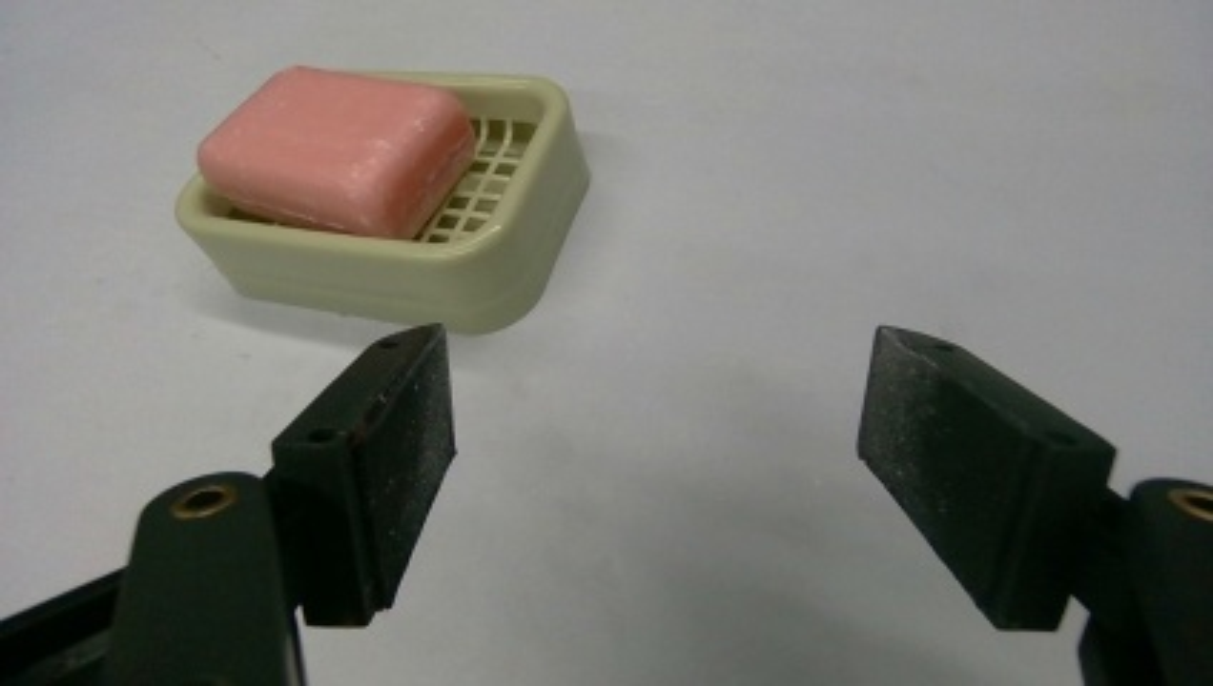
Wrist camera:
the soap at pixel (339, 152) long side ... 80 mm
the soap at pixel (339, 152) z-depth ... 182 mm
